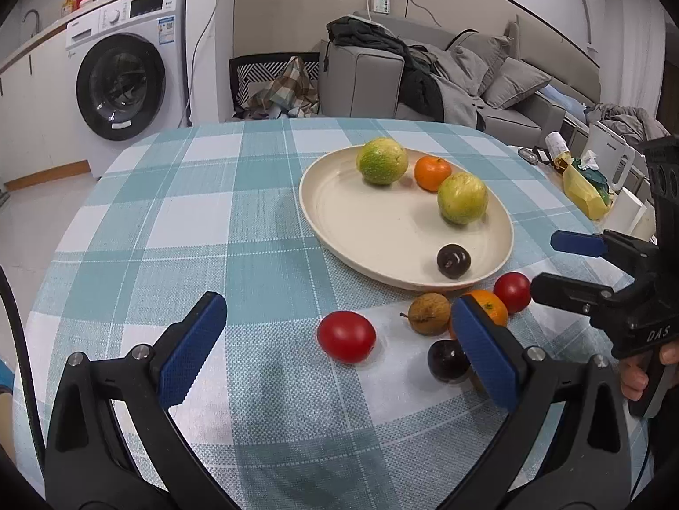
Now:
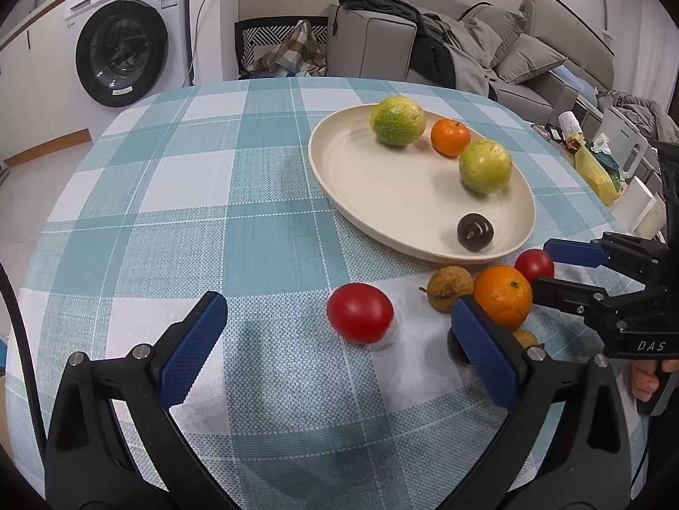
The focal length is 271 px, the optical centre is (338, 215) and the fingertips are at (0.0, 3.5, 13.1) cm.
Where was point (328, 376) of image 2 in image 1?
[320, 393]
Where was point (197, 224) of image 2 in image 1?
[200, 260]
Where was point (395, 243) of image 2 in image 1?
[378, 275]
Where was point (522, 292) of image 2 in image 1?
[496, 312]
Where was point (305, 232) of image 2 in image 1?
[298, 268]
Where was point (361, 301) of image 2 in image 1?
[347, 326]
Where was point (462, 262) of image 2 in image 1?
[441, 289]
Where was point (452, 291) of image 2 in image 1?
[429, 315]
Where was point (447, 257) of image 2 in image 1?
[426, 285]
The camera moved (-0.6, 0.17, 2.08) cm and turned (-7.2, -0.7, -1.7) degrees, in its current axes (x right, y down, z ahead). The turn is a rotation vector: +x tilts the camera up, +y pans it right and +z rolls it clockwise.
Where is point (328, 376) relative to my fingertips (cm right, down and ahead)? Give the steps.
In image 1: (320, 393)
Lens distortion: too large to triangulate
Depth ≈ 11.4 cm
Right of the camera ≈ -0.4 cm
Down from the camera ≈ 7.8 cm
Offset = (right, down, depth) - fingertips = (-0.4, 7.8, 11.4) - (0.0, 3.5, 13.1) = (-0.4, 4.3, -1.7) cm
Between the fingers? no
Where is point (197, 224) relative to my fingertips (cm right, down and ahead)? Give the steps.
In image 1: (200, 260)
Lens distortion: too large to triangulate
Depth ≈ 16.8 cm
Right of the camera ≈ -9.7 cm
Down from the camera ≈ 0.6 cm
Offset = (right, down, depth) - fingertips = (-9.7, 0.6, 16.8) - (0.0, 3.5, 13.1) = (-9.7, -2.9, 3.7) cm
Between the fingers? no
